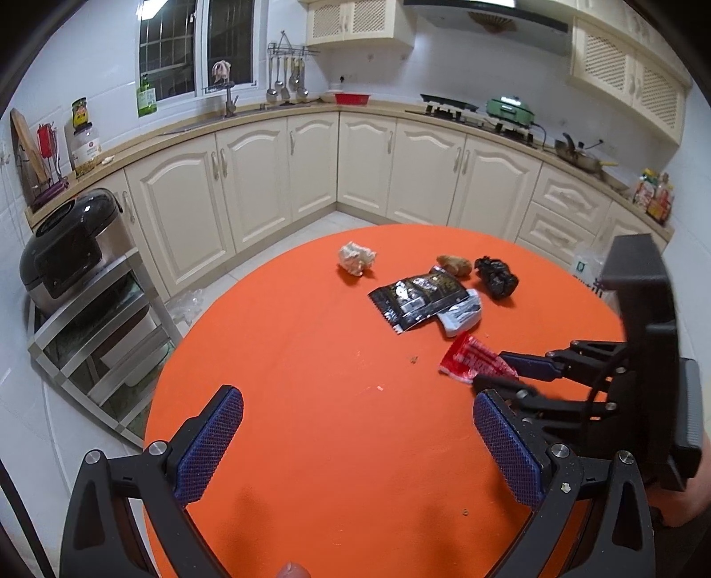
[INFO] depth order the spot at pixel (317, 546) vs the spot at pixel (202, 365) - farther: The spot at pixel (202, 365).
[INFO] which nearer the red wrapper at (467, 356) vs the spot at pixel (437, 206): The red wrapper at (467, 356).
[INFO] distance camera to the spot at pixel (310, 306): 321mm.
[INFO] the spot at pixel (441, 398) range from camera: 243mm.
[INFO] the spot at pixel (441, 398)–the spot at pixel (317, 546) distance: 167mm.
